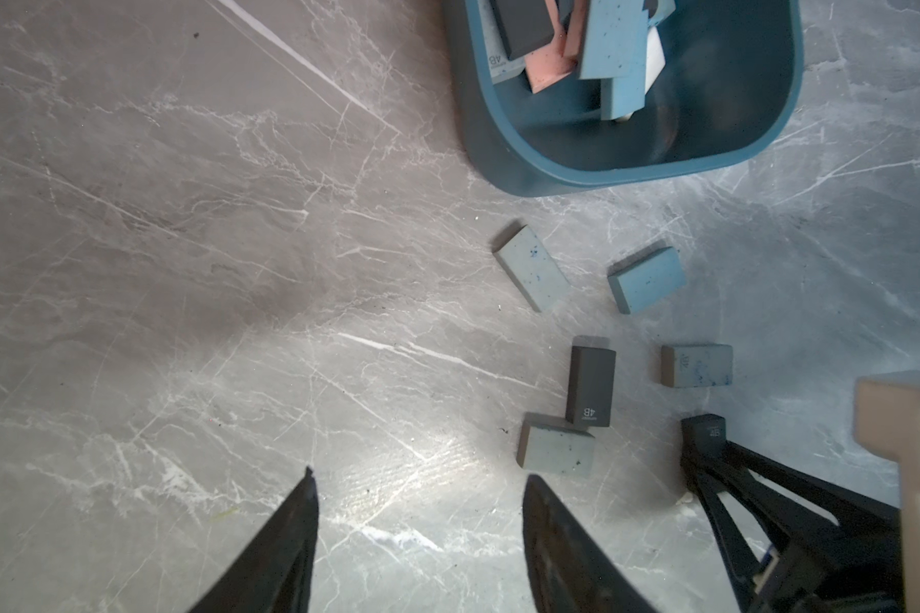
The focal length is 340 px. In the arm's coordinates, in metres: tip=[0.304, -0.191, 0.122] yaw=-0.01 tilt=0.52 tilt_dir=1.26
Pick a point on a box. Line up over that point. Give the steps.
Box: at (608, 176)
Spot straight below the gripper: (392, 397)
Offset right in the picture ≈ 0.087 m
Offset up in the picture ≈ 0.102 m
Picture right, in the arm's axes = (cos(yaw), sin(yaw)) = (cos(-0.01), sin(-0.01)) = (1.000, -0.010)
Picture up, in the arm's axes = (-sin(yaw), cos(yaw)) = (0.010, 1.000)
Move = offset right × picture right + offset up × picture up = 0.087 × (1.000, -0.010) + 0.102 × (0.010, 1.000) = (0.088, 0.101) m
Goal = tip + move = (0.304, -0.191) + (0.088, 0.101) = (0.392, -0.090) m
Distance to move = √(0.088² + 0.101²) = 0.134 m
Lined up before the move (within 0.02 m)? 0.134 ≥ 0.02, so no
